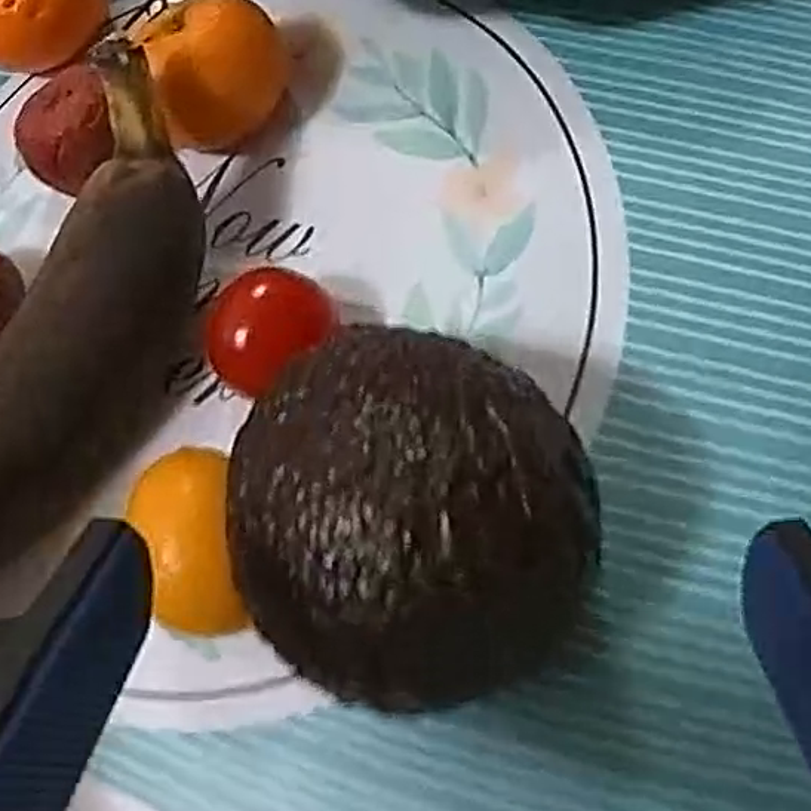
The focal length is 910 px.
Splitting the picture with one vertical line so the tomato at pixel <266, 318> and the avocado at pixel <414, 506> land on different sides, which side gets the tomato at pixel <266, 318>: left or right?
Answer:
left
To shift a digital zoom from framing the tomato at pixel <266, 318> to framing the avocado, which horizontal direction must the view pan in the image, right or left?
Answer:
right
If rows were numbered upward starting from the bottom edge, which of the avocado or the tomato at pixel <266, 318> would be in a lower-numbered row?
Answer:
the avocado
